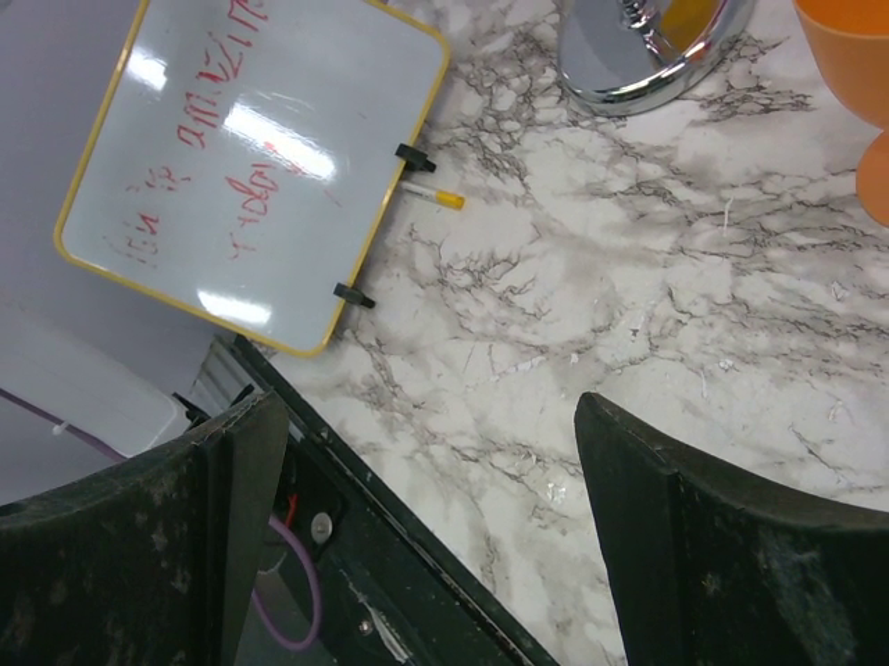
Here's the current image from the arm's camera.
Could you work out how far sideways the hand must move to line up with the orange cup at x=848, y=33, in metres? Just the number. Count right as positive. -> 0.131
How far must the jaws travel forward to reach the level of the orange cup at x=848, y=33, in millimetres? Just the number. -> 99
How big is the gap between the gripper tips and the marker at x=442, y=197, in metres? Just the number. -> 0.396
